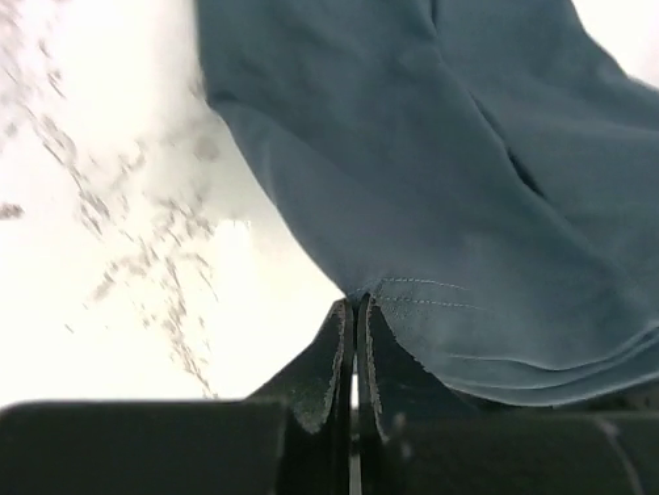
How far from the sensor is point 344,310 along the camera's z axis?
134mm

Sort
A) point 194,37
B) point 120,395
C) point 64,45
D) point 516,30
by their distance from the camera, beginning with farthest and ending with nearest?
point 516,30, point 120,395, point 194,37, point 64,45

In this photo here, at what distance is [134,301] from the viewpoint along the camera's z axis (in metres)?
0.27

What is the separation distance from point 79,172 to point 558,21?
0.29m

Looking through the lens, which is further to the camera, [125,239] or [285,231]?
[285,231]

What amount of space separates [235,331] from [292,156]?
0.11 meters

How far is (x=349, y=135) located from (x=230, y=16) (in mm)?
83

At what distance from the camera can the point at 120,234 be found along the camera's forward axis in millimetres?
260

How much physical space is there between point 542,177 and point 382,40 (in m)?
0.12

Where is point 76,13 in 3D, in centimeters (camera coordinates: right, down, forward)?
(-11.2, -10.4, 23.4)

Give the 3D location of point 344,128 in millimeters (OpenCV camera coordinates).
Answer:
(8, -63, 273)

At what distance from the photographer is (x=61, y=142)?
242 mm

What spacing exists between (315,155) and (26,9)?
139 millimetres

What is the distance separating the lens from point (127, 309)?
0.27 metres

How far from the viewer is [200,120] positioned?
26.4 centimetres

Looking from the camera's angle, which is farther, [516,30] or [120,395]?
[516,30]

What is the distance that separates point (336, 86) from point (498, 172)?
97mm

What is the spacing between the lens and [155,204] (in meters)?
0.26

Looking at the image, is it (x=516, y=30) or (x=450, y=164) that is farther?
(x=516, y=30)

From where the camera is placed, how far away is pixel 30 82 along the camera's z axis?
232mm

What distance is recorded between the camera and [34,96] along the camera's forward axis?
0.23 m

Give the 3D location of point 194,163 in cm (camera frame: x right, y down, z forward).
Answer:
(-6.8, -4.3, 26.8)

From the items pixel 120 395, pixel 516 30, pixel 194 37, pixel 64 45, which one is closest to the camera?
pixel 64 45
